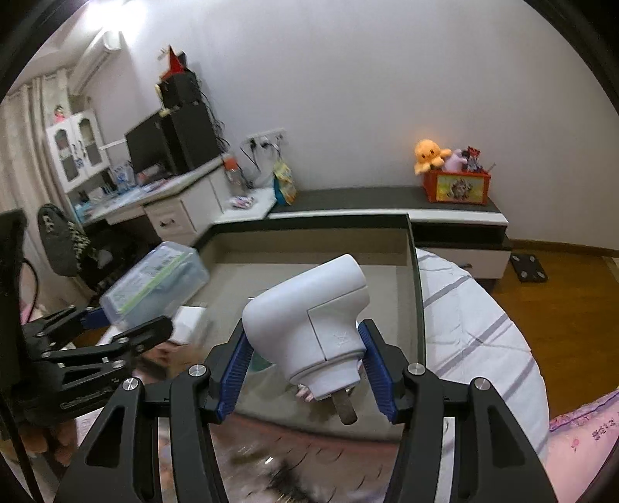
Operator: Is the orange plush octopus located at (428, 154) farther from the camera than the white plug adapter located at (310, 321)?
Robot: Yes.
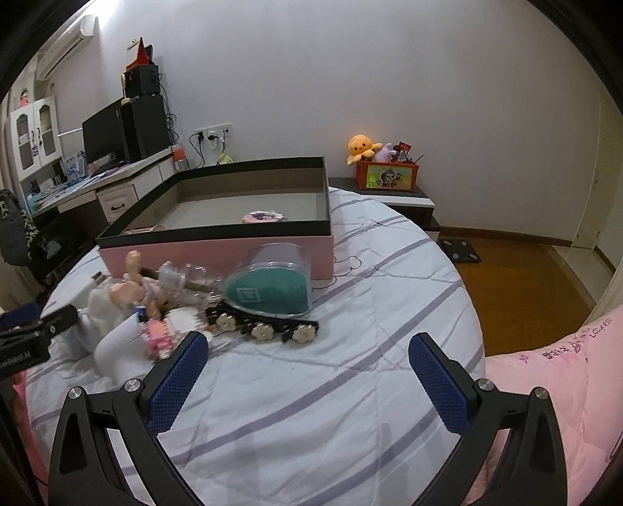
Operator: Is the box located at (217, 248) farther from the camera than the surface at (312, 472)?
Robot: Yes.
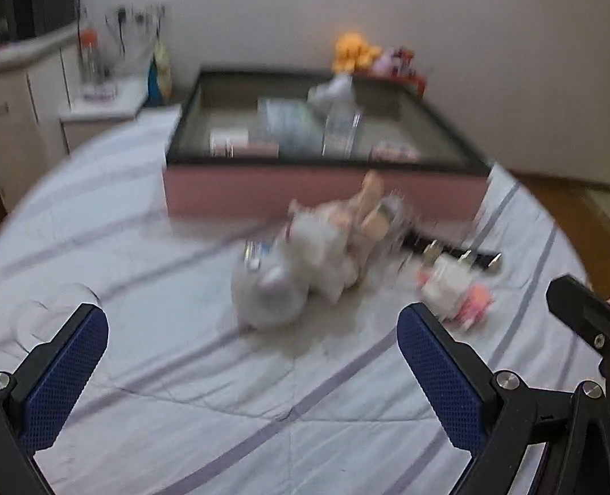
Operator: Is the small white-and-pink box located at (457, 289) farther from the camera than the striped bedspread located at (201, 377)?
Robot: Yes.
